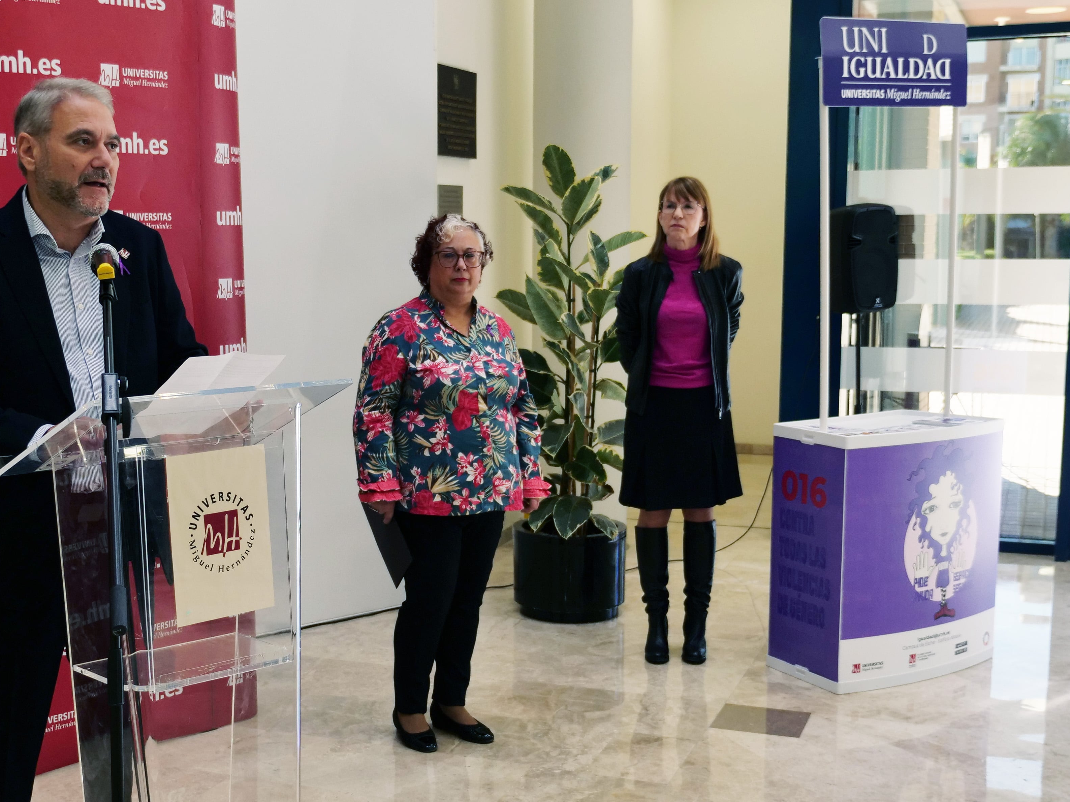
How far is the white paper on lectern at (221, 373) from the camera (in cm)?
181.5
